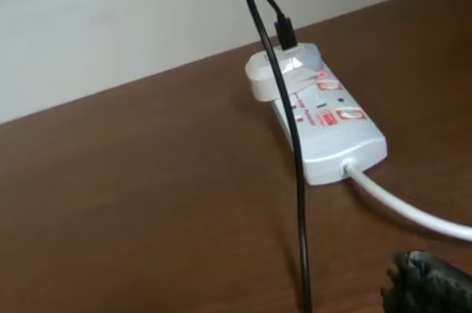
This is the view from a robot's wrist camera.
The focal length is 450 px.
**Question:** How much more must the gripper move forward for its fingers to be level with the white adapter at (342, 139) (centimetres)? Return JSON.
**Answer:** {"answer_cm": 23.1}

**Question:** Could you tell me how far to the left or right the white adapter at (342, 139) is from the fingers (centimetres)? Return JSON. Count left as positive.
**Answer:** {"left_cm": -12.2}

